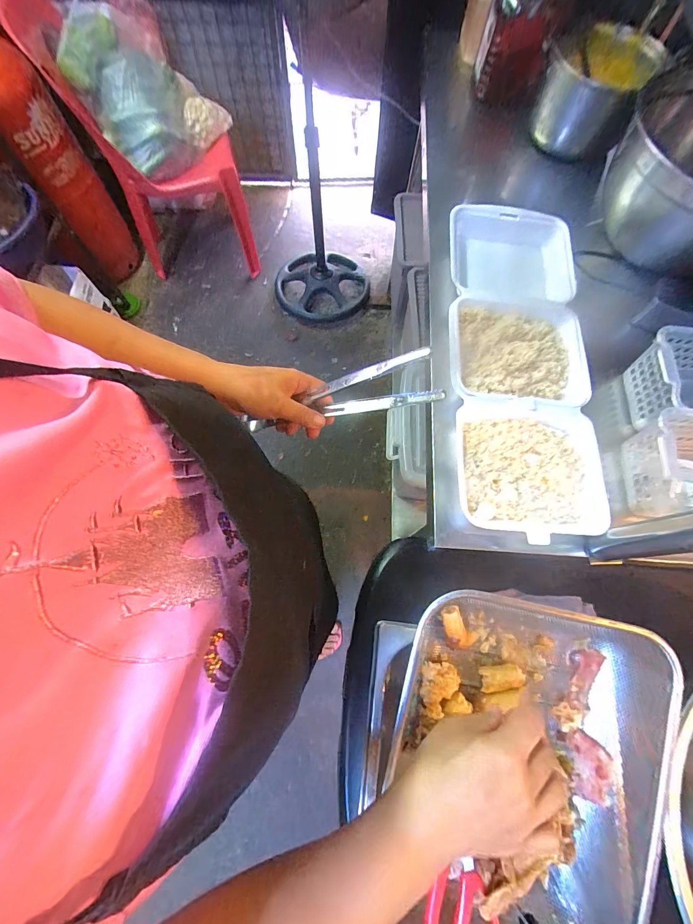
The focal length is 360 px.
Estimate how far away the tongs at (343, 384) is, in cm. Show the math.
Edge pixels: (243, 417), (427, 359)
Real span ≈ 22.0 cm
Span in the image = √((427 − 243)² + (417 − 359)²) = 193 px
Depth = focal length × real span ÷ span in the image = 360 × 22.0 ÷ 193 = 41.0 cm
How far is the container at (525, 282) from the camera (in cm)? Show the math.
Edge pixels: (484, 205), (484, 396)
Real span ≈ 28.9 cm
Span in the image = 396 − 205 = 191 px
Depth = focal length × real span ÷ span in the image = 360 × 28.9 ÷ 191 = 54.5 cm
